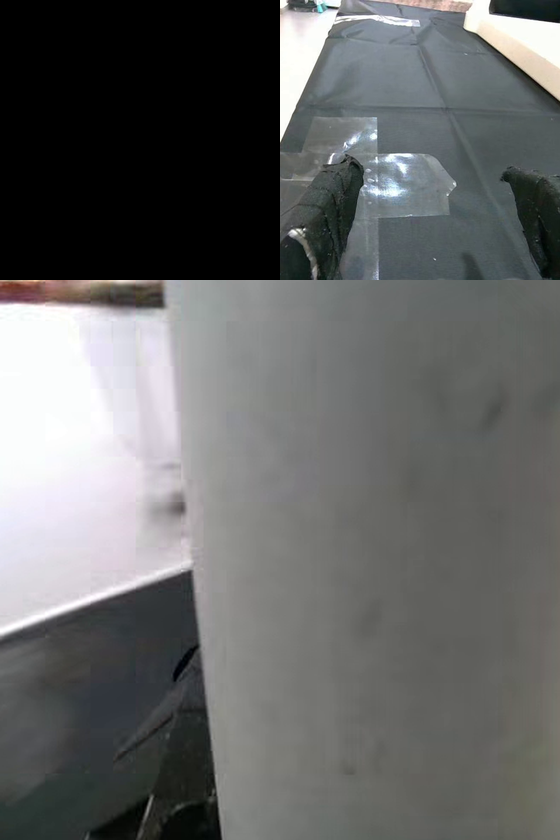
> camera to the leg at (444, 571) longer than camera to the spot at pixel (203, 757)?
a) No b) Yes
a
> How far is the spot at pixel (463, 432) from me, looking through this camera?
a) 0.083 m b) 0.039 m
b
> Tell me the distance from the camera to the spot at pixel (204, 324).
a) 0.029 m b) 0.046 m c) 0.018 m
b
> Straight-line distance, the spot at pixel (273, 396) to the spot at pixel (429, 537)?
0.016 m
> How far from the camera would you say the spot at pixel (463, 348) is?
a) 0.020 m b) 0.038 m c) 0.136 m d) 0.072 m
b
